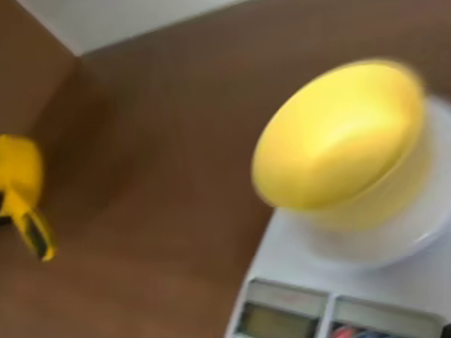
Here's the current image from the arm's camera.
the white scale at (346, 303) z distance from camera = 31 centimetres
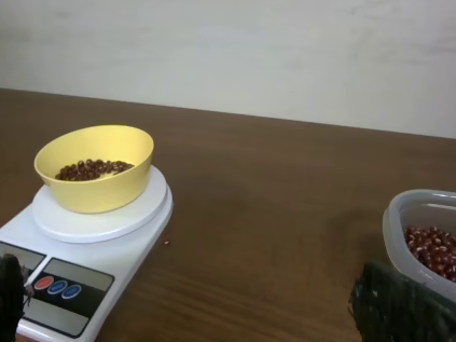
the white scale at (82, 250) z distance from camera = 32 centimetres
